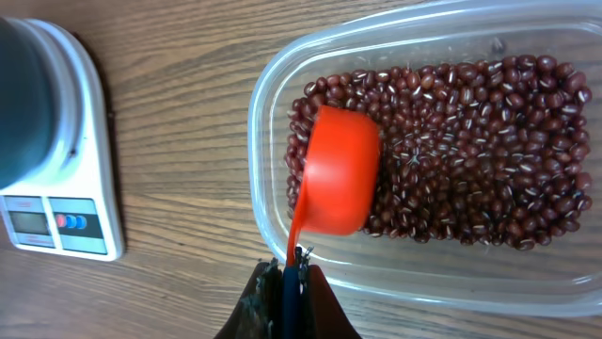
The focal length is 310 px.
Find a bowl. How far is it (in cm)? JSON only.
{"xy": [542, 282], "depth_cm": 17.2}
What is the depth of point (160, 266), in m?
0.28
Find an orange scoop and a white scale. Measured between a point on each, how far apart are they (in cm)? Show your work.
Orange scoop: pixel (341, 160), depth ≈ 13.1 cm
White scale: pixel (57, 205), depth ≈ 28.5 cm
Gap across the image ≈ 24.8 cm
Depth gap = 28.5 − 13.1 = 15.4 cm
Distance = √(gap across the image² + depth gap²) = √(24.8² + 15.4²) = 29.2 cm
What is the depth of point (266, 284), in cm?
7.6
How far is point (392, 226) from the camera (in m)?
0.17
